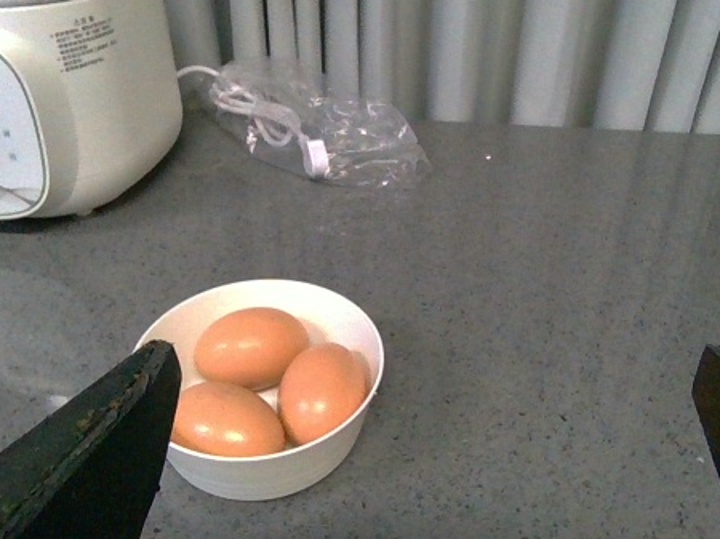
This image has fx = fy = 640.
Q: For the bowl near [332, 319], what's the left/right correction for the gripper?
A: 31 mm to the left
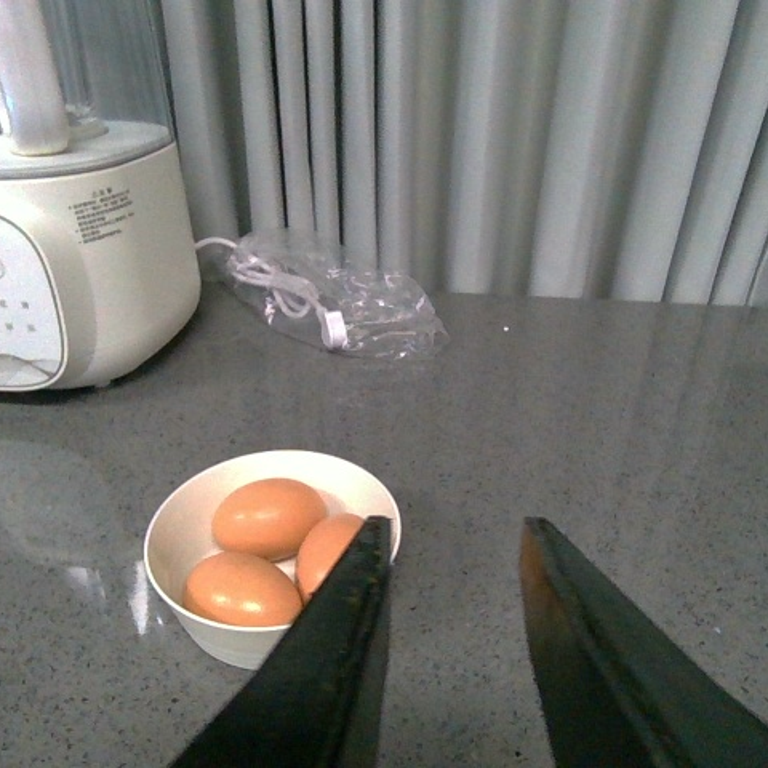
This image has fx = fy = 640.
Q: For the egg near [236, 588], what's the left/right correction for the gripper?
A: 75 mm to the left
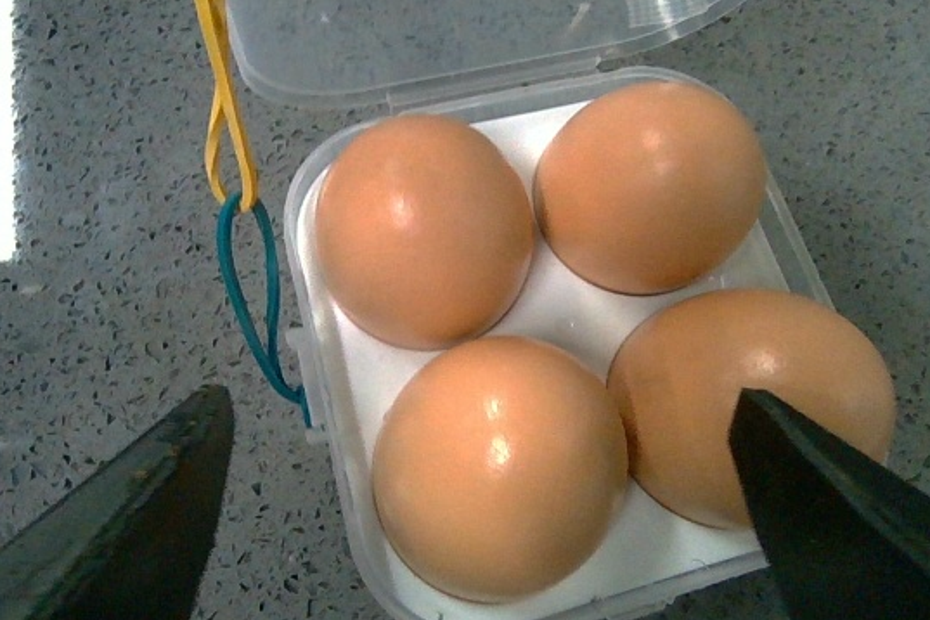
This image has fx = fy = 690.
Q: For the egg near [501, 445], what's the left/right correction for the gripper?
A: 5 mm to the right
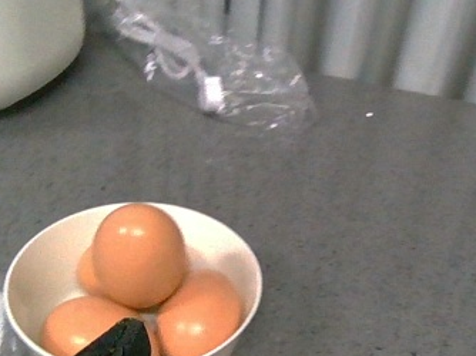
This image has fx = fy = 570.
Q: For the egg near [200, 316], what's the left/right correction for the gripper?
A: 65 mm to the left
